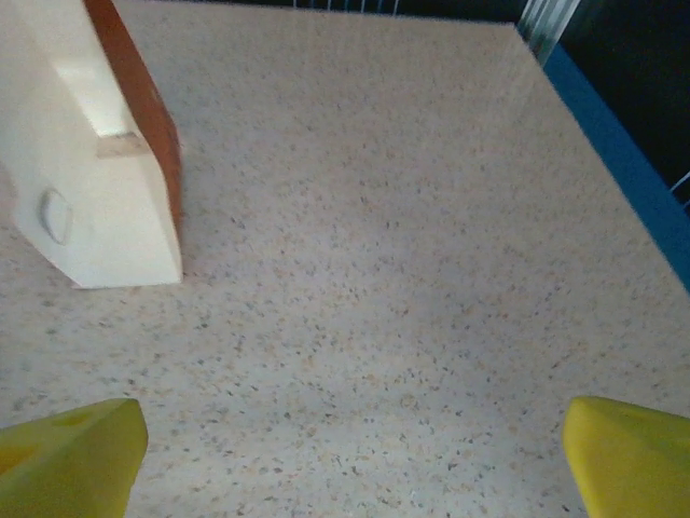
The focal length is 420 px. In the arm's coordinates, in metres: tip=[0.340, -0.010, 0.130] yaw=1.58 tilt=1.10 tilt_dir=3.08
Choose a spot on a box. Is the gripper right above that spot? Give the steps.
Box: at (76, 162)
Where the gripper would land: (315, 495)
Error right in the image: about -0.152 m
Error up in the image: about 0.168 m
Image right, in the arm's axes = (cos(yaw), sin(yaw)) = (cos(1.58), sin(1.58)) = (-0.009, 1.000)
Image up, in the arm's axes = (-sin(yaw), cos(yaw)) = (-1.000, -0.009)
Move = error right * image right + error up * image up = -0.152 * (-0.009, 1.000) + 0.168 * (-1.000, -0.009) = (-0.167, -0.154) m
New position = tip + move = (0.340, -0.010) + (-0.167, -0.154) = (0.173, -0.164) m
Length of the move = sqrt((-0.167)^2 + (-0.154)^2) = 0.227 m
Lined up (within 0.02 m)? 0.227 >= 0.02, so no
